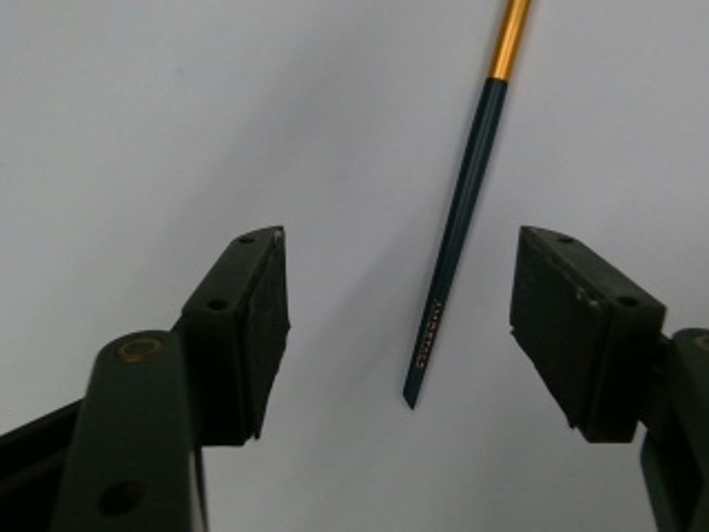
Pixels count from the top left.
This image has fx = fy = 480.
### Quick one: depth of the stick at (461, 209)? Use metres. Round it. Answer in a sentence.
I'd estimate 0.15 metres.

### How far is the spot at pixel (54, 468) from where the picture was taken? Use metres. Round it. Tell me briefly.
Approximately 0.07 metres.

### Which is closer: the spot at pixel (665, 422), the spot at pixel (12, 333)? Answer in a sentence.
The spot at pixel (665, 422) is closest.

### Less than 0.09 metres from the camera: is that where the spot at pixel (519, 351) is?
nope

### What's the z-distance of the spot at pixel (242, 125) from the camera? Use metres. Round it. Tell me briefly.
Around 0.17 metres.

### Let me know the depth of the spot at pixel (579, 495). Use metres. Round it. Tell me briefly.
About 0.16 metres from the camera.

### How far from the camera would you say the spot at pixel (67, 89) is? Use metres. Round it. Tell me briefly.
Roughly 0.18 metres.

